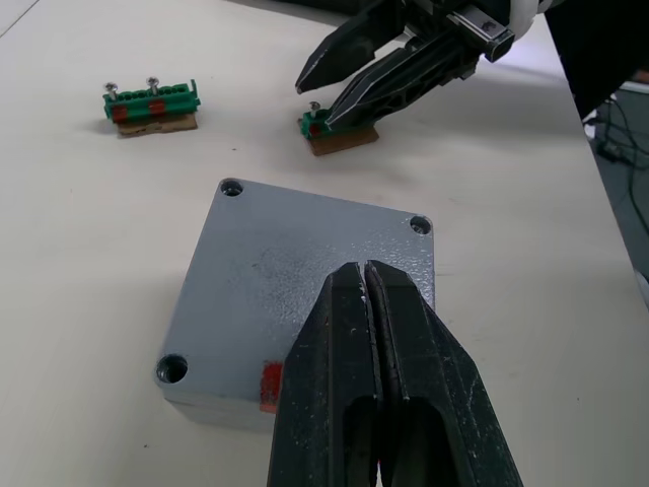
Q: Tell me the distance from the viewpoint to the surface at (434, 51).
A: It's roughly 19.1 centimetres from the lens.
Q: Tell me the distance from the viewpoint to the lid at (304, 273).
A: It's roughly 12.2 centimetres from the lens.
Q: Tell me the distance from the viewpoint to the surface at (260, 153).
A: It's roughly 22.5 centimetres from the lens.
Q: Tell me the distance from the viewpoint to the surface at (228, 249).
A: It's roughly 12.4 centimetres from the lens.
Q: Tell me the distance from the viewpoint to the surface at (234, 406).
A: It's roughly 10.8 centimetres from the lens.
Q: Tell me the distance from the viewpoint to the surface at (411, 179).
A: It's roughly 22.7 centimetres from the lens.
